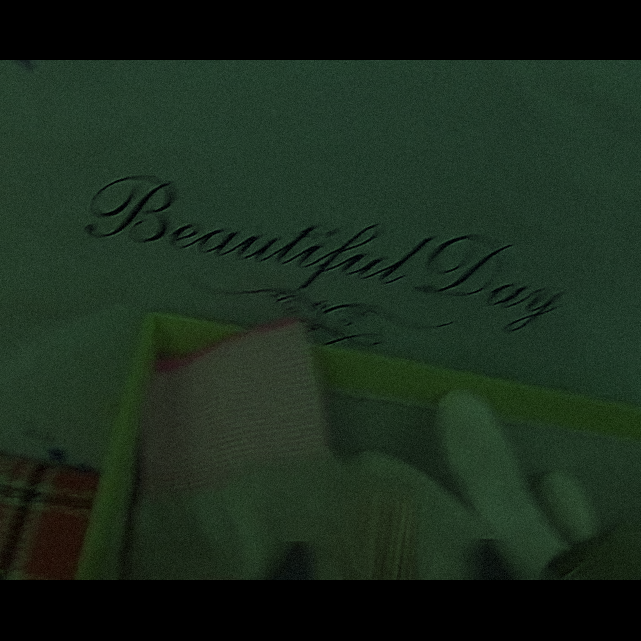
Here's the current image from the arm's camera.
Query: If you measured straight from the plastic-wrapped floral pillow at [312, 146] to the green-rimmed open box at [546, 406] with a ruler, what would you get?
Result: Approximately 14.1 cm.
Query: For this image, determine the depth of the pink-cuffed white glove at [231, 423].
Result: The camera is 22.7 cm from the pink-cuffed white glove at [231, 423].
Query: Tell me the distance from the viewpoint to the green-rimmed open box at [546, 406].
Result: I'd say 25.9 cm.
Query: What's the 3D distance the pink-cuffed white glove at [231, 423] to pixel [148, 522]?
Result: About 4.5 cm, straight-line.
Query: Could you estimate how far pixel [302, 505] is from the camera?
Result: I'd say 20.8 cm.
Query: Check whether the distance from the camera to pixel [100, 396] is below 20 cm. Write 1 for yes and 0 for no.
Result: 0
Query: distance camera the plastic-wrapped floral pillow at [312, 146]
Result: 20.5 cm.
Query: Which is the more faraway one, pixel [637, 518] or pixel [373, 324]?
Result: The farther one is pixel [637, 518].
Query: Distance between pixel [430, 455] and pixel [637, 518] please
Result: My estimate is 13.3 cm.
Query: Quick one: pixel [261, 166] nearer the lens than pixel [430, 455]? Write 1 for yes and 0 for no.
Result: 1
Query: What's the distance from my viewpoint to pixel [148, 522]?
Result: 21.9 cm.
